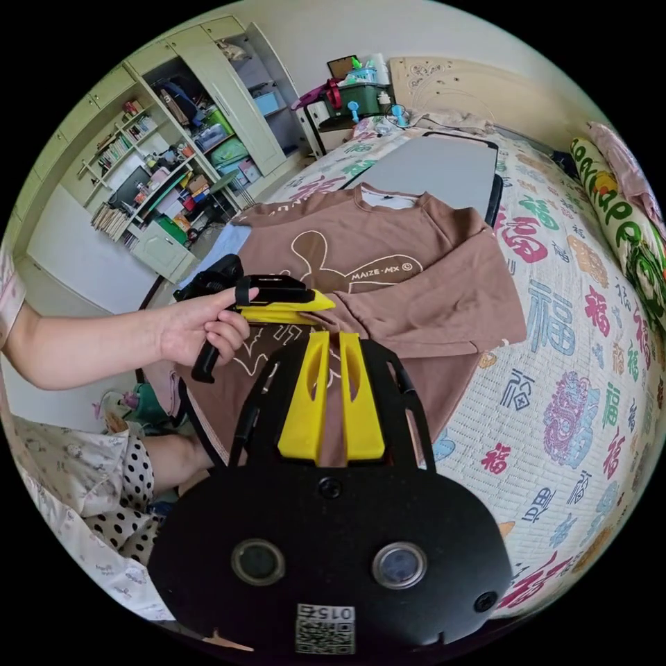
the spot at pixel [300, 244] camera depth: 627 mm
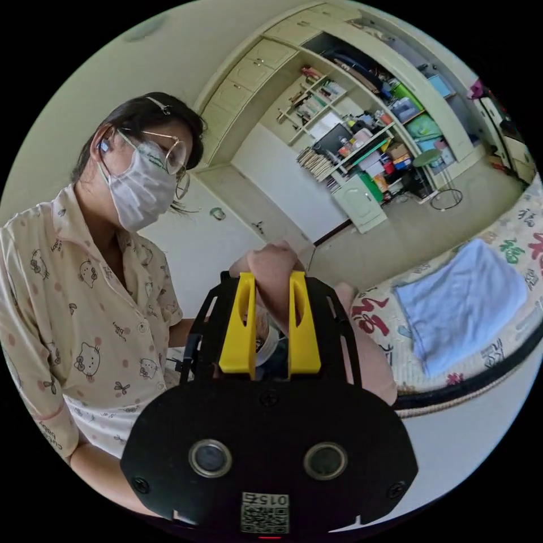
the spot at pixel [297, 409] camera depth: 42 mm
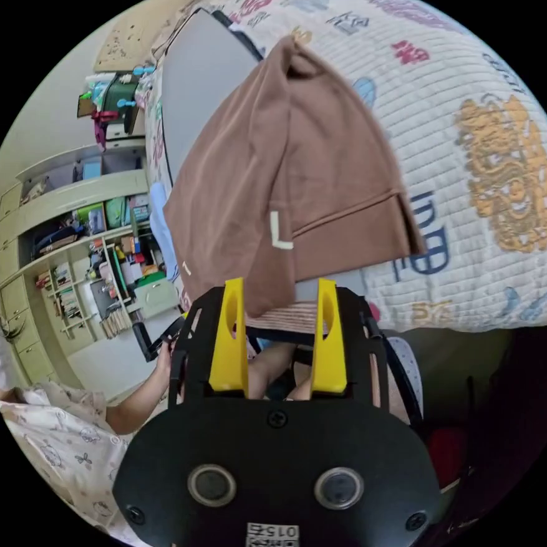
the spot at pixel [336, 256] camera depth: 285 mm
